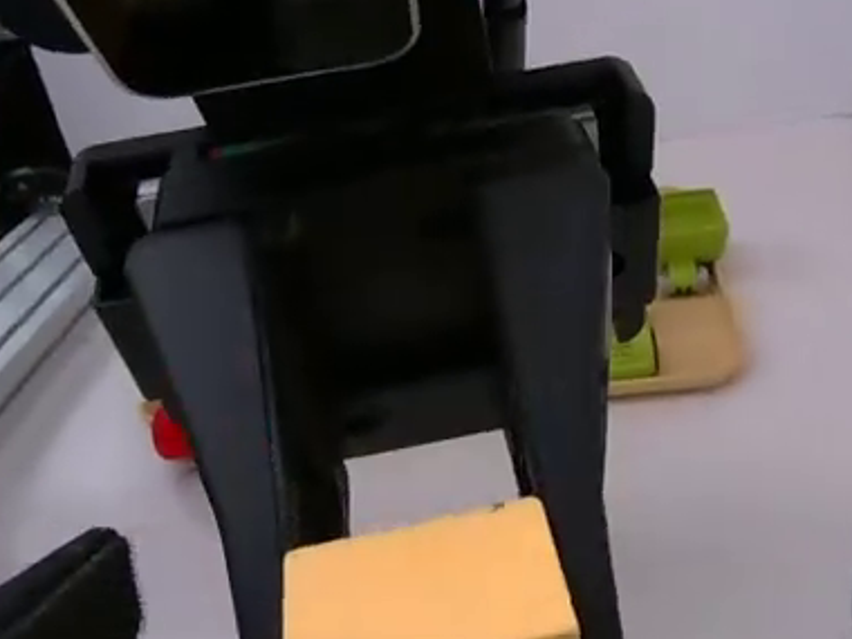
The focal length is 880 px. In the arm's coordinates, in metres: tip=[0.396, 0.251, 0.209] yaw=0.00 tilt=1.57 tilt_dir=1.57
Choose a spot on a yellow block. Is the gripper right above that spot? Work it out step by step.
Yellow block: pixel (436, 631)
Where the gripper would land: (499, 594)
Gap right in the image ~ -0.007 m
Gap up in the image ~ -0.003 m
Image right, in the arm's axes = (cos(yaw), sin(yaw)) = (cos(0.00), sin(0.00)) = (1.000, 0.000)
Image up, in the arm's axes = (-sin(yaw), cos(yaw)) = (0.000, 1.000)
Move = gap right * image right + gap up * image up = -0.007 * (1.000, 0.000) + (-0.003) * (0.000, 1.000) = (-0.007, -0.003) m
Target = tip + move = (0.396, 0.251) + (-0.007, -0.003) = (0.389, 0.248) m
Length of the move = sqrt((-0.007)**2 + (-0.003)**2) = 0.008 m
Lined up (within 0.02 m)? 0.008 < 0.02, so yes
